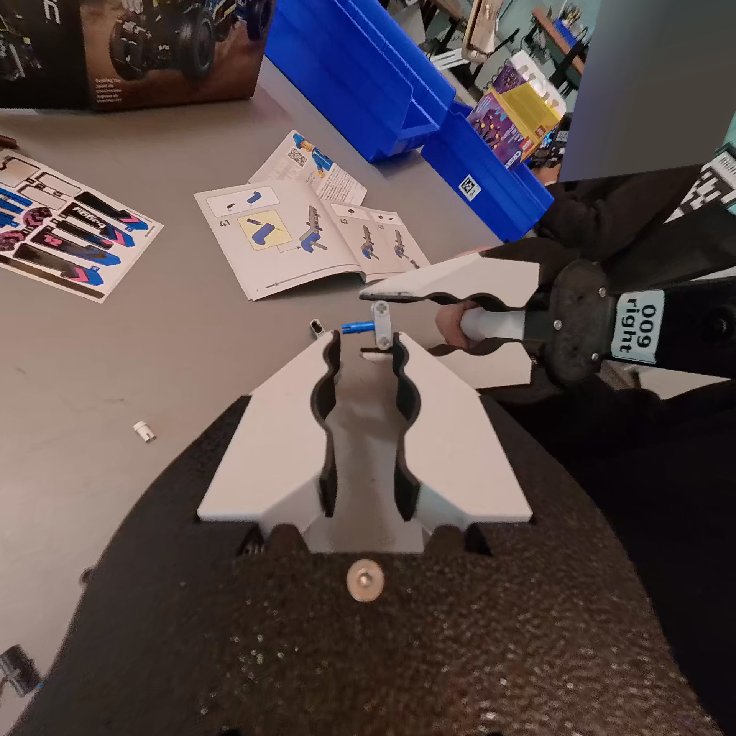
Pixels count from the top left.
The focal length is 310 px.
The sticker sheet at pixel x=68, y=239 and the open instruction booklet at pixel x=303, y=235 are 15.1 cm apart.
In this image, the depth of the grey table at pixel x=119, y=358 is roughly 16.8 cm.
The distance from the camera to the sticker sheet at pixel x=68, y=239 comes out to 18.1 cm.
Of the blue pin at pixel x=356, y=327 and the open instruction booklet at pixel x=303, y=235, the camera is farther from the open instruction booklet.
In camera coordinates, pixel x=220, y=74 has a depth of 29.4 cm.
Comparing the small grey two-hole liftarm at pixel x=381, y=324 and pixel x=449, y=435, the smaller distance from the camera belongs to pixel x=449, y=435.
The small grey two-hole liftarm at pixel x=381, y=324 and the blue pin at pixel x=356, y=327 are 1.2 cm apart.
